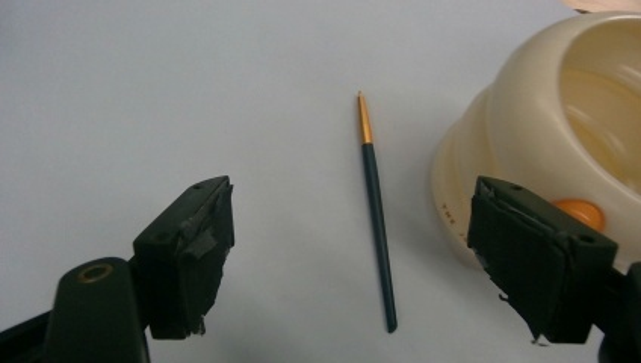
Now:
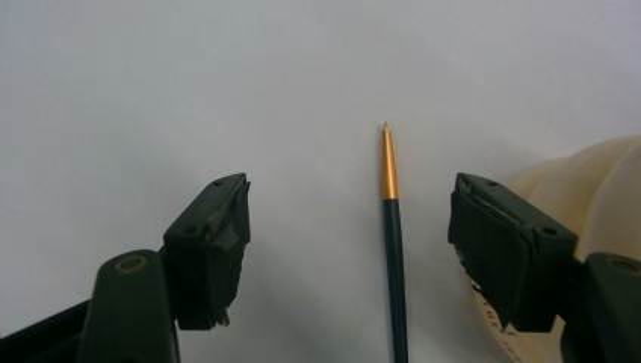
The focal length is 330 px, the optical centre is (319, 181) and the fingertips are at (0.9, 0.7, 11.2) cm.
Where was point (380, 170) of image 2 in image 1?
[357, 124]
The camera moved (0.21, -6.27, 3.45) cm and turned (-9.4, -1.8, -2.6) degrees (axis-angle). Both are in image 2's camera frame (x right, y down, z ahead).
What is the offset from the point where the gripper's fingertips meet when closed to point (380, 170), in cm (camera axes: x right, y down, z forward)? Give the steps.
In image 1: (357, 124)
Lens distortion: small
Without the rotation = (357, 124) rotated by (9.4, 1.8, 2.6) degrees = (373, 68)
Parallax in y = 68 - 170 = -102 px
Pixels from centre = 68 - 181 = -113 px
Depth = (focal length × move down - pixels from centre × move ahead) / parallax = (330 × (-6.27) - (-113) × 3.45) / (-102) = (-2069.1 - (-389.85)) / (-102) = -1679.25 / (-102) = 16.5 cm
Right of the camera = (x - centre x) × depth / focal length = (380 - 319) × 16.5 / 330 = 3.0 cm
Down from the camera = (y - centre y) × depth / focal length = (170 - 181) × 16.5 / 330 = -0.6 cm
From the fingertips = (right, down, depth) - fingertips = (3.0, -0.6, 16.5) - (0.9, 0.7, 11.2) = (2.1, -1.3, 5.3) cm
Would closing now pinch that exact spot? no
